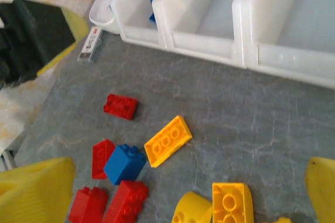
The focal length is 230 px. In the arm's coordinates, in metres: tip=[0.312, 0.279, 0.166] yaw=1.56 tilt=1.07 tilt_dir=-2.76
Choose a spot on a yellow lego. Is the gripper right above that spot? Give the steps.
Yellow lego: at (232, 204)
Spot straight below the gripper: (287, 187)
Offset right in the image ≈ -0.046 m
Offset up in the image ≈ -0.013 m
Image right, in the arm's axes = (cos(yaw), sin(yaw)) = (cos(1.56), sin(1.56)) = (0.011, 1.000)
Image up, in the arm's axes = (-sin(yaw), cos(yaw)) = (-1.000, 0.011)
Move = offset right × image right + offset up × image up = -0.046 × (0.011, 1.000) + (-0.013) × (-1.000, 0.011) = (0.012, -0.046) m
Target = tip + move = (0.312, 0.279) + (0.012, -0.046) = (0.324, 0.233) m
Distance to move = √(0.012² + (-0.046)²) = 0.048 m
Lined up (within 0.02 m)? 0.048 ≥ 0.02, so no
